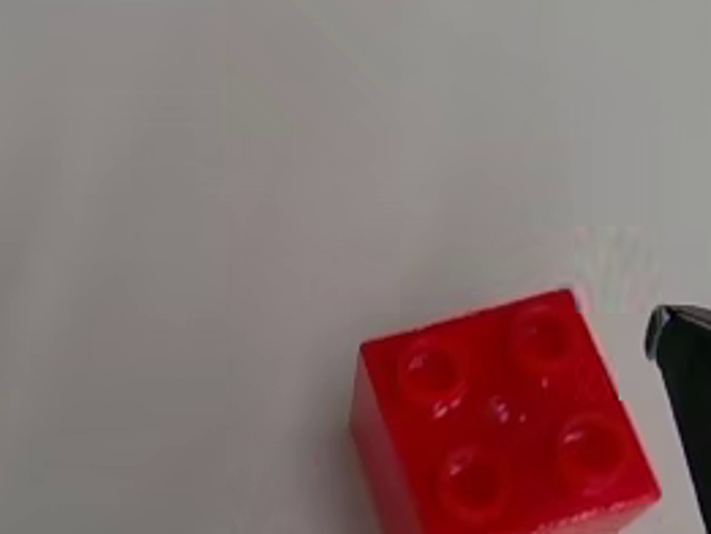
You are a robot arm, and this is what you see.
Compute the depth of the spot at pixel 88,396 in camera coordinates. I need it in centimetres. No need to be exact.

18 centimetres.

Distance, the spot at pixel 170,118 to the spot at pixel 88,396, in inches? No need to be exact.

2 inches.

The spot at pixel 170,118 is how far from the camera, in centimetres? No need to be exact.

20 centimetres.

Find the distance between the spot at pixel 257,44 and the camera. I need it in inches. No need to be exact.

8 inches.

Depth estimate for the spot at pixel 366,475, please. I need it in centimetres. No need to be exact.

17 centimetres.

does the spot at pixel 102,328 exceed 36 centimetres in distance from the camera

Nope.

